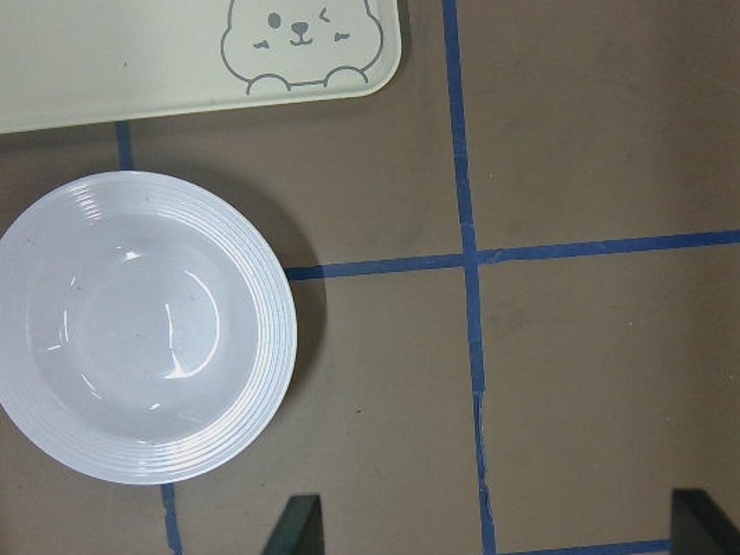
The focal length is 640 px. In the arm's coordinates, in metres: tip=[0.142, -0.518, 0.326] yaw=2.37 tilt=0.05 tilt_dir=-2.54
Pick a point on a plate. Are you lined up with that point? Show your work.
Plate: pixel (147, 332)
Going straight down, the gripper lands at: (459, 336)
Error right in the picture ≈ -0.233 m
Error up in the picture ≈ 0.008 m
Picture right, in the arm's axes = (cos(yaw), sin(yaw)) = (cos(2.37), sin(2.37)) = (-0.717, 0.697)
Picture up, in the arm's axes = (-sin(yaw), cos(yaw)) = (-0.697, -0.717)
Move = error right × picture right + error up × picture up = -0.233 × (-0.717, 0.697) + 0.008 × (-0.697, -0.717) = (0.161, -0.168) m
Target = tip + move = (0.142, -0.518) + (0.161, -0.168) = (0.303, -0.686) m
Length of the move = √(0.161² + (-0.168)²) = 0.233 m
Lined up (within 0.02 m)? 0.233 ≥ 0.02, so no
